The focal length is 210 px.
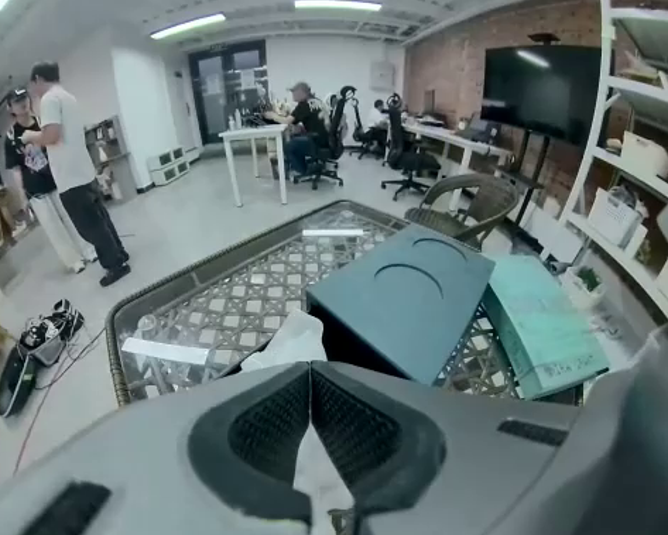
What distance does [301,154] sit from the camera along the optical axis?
2.423 metres

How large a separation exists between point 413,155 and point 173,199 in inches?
119.09

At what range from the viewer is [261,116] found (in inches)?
84.27

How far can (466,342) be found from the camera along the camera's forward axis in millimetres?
272

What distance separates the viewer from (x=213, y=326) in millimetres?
267

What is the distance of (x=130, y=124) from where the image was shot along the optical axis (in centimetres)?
195.2

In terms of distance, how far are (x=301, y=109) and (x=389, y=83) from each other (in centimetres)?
336.1

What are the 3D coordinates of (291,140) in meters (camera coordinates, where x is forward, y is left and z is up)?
(2.300, 0.484, 1.542)

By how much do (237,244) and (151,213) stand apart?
8.308ft

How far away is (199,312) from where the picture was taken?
0.281 metres

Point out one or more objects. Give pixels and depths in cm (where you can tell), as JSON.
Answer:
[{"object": "box", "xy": [349, 339], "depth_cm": 20.2}, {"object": "white paper", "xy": [291, 339]}]

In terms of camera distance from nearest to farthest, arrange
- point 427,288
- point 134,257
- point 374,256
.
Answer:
1. point 427,288
2. point 374,256
3. point 134,257

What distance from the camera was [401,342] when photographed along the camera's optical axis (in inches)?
7.26

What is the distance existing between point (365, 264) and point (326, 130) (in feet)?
8.219

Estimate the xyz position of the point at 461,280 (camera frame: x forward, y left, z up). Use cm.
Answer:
(25.3, -16.0, -1.7)

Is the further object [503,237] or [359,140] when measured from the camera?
[359,140]

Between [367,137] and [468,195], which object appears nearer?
[468,195]

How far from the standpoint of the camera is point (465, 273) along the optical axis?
264 millimetres
